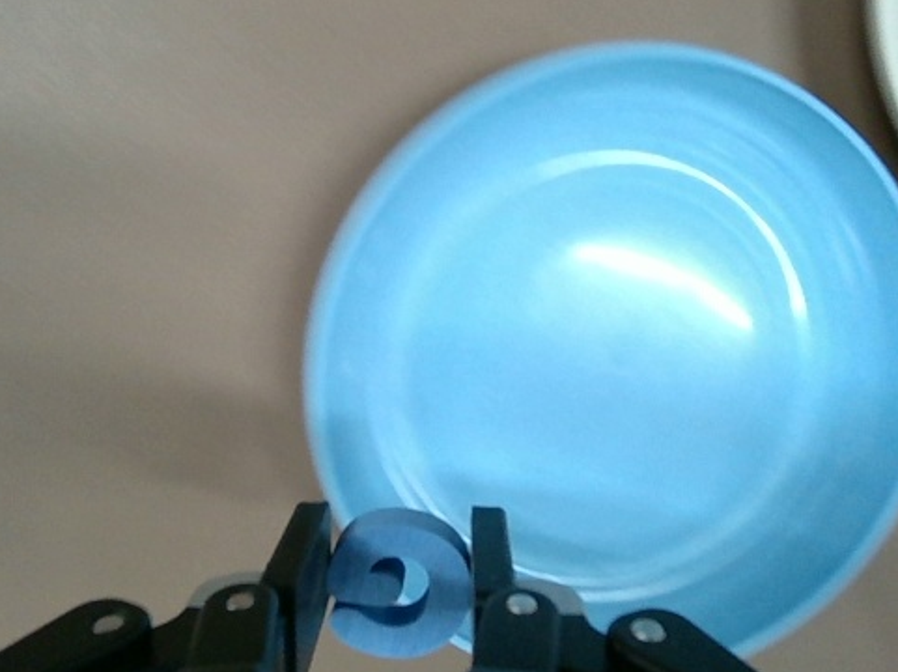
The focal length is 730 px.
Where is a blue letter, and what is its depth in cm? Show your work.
Position in the image: (396, 590)
Endpoints: (400, 508), (400, 658)
Size in the image = 658 - 508 = 150 px
Real size ≈ 2.9 cm
Depth = focal length * real size / size in the image = 730 * 2.9 / 150 = 14.1 cm
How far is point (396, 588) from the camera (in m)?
0.142
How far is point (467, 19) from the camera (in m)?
0.225
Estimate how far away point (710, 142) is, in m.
0.228
